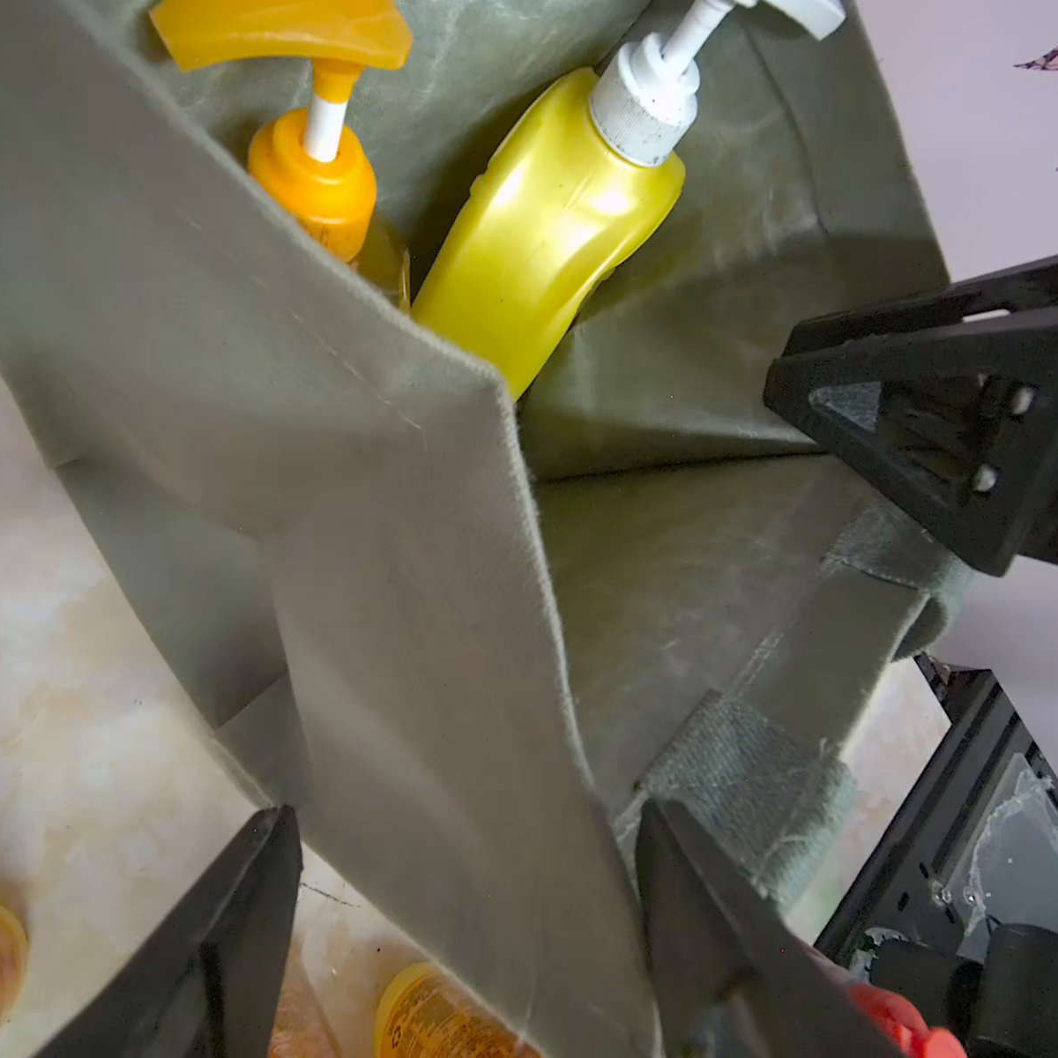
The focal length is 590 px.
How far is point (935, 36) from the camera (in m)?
0.460
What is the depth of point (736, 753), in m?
0.138
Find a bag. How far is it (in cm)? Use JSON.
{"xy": [217, 310], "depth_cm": 9.1}
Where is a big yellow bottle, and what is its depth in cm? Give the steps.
Position in the image: (575, 192)
Opposite edges: (526, 113), (662, 220)
Apparent size = √((662 - 526)² + (220 - 113)²) = 173 px
Physical size ≈ 6.6 cm
Depth = focal length × physical size / apparent size = 590 × 6.6 / 173 = 22.5 cm
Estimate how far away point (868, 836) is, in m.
0.470
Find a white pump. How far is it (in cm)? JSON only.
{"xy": [645, 90], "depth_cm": 20.0}
